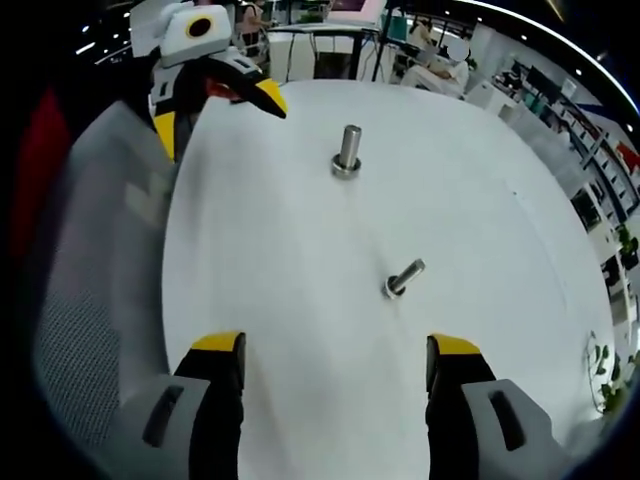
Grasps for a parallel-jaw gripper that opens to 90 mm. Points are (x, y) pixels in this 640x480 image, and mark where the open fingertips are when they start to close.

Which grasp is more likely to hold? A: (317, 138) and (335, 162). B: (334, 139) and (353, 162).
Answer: B

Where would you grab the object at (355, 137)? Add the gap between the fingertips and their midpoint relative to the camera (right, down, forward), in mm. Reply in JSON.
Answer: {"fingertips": [[326, 145], [372, 153]], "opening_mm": 55, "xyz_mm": [26, -111, 229]}

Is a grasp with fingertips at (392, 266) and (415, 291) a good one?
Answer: Yes

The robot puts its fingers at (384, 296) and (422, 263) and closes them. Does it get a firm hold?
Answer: Yes

